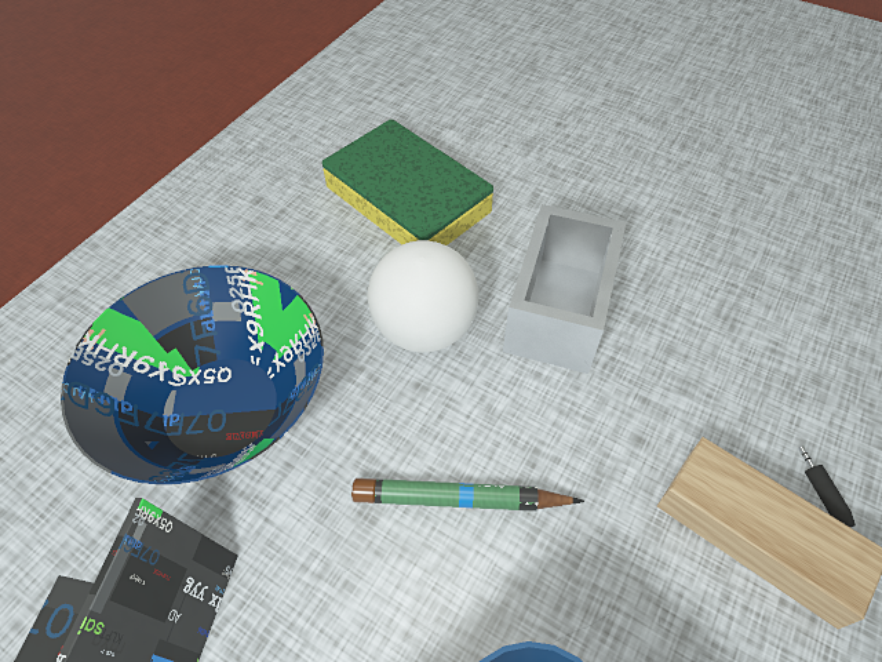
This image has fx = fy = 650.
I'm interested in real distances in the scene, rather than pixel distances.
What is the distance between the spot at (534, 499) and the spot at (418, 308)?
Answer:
12.5 centimetres
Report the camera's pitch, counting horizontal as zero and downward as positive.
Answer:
55°
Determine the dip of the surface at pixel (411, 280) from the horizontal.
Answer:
24°
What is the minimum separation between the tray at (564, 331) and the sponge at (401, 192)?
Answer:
4.9 centimetres
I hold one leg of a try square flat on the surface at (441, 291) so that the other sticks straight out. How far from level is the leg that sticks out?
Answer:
52°
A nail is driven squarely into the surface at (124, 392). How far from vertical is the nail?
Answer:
53°
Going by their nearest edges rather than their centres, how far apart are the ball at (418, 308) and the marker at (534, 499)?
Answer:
7.9 centimetres
